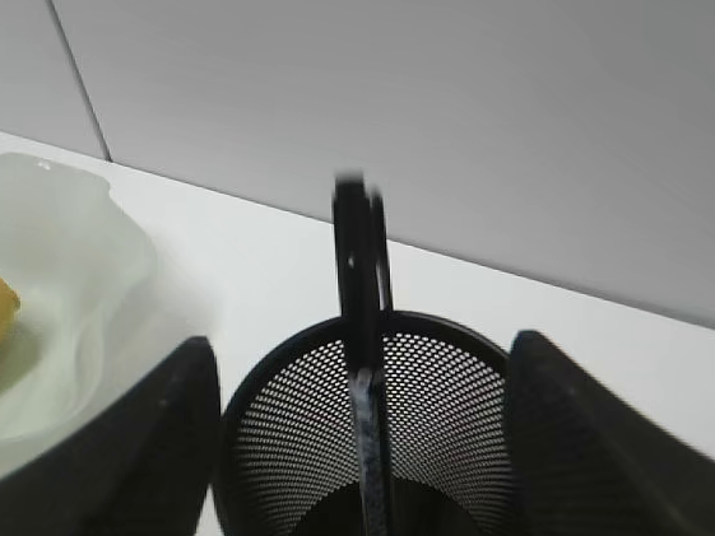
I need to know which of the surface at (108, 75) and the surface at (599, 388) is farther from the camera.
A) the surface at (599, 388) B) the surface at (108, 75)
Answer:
B
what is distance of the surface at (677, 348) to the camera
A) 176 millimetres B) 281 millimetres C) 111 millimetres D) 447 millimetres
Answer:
B
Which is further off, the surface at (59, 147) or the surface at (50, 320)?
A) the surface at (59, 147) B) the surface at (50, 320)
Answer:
A
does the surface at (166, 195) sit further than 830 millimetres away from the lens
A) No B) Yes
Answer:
A
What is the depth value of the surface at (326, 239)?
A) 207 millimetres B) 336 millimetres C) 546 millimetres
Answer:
B
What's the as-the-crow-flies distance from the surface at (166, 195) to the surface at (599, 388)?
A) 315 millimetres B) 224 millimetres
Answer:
A
